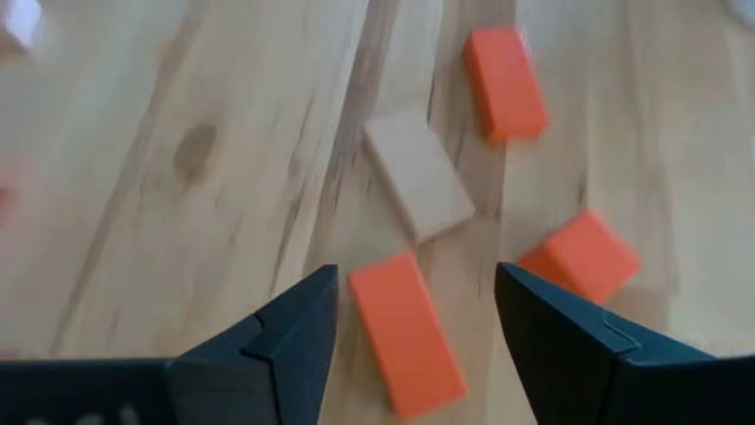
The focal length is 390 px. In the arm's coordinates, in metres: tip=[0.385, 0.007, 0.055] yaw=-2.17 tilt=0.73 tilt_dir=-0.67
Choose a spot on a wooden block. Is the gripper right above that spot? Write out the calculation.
Wooden block: pixel (419, 177)
Going straight down, the gripper lands at: (402, 303)
Gap right in the picture ≈ 0.009 m
Gap up in the picture ≈ 0.057 m
Picture right, in the arm's axes = (cos(yaw), sin(yaw)) = (cos(-2.17), sin(-2.17)) = (-0.564, -0.826)
Picture up, in the arm's axes = (-sin(yaw), cos(yaw)) = (0.826, -0.564)
Move = gap right * picture right + gap up * picture up = 0.009 * (-0.564, -0.826) + 0.057 * (0.826, -0.564) = (0.042, -0.040) m
Goal = tip + move = (0.385, 0.007) + (0.042, -0.040) = (0.427, -0.033) m
Length of the move = sqrt(0.042^2 + (-0.040)^2) = 0.058 m
Lined up (within 0.02 m)? 0.058 >= 0.02, so no
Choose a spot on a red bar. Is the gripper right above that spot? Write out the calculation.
Red bar: pixel (405, 334)
Going straight down, the gripper lands at: (402, 303)
Gap right in the picture ≈ 0.001 m
Gap up in the picture ≈ -0.012 m
Picture right, in the arm's axes = (cos(yaw), sin(yaw)) = (cos(-2.17), sin(-2.17)) = (-0.564, -0.826)
Picture up, in the arm's axes = (-sin(yaw), cos(yaw)) = (0.826, -0.564)
Move = gap right * picture right + gap up * picture up = 0.001 * (-0.564, -0.826) + (-0.012) * (0.826, -0.564) = (-0.010, 0.006) m
Goal = tip + move = (0.385, 0.007) + (-0.010, 0.006) = (0.375, 0.013) m
Length of the move = sqrt((-0.010)^2 + 0.006^2) = 0.012 m
Lined up (within 0.02 m)? 0.012 < 0.02, so yes
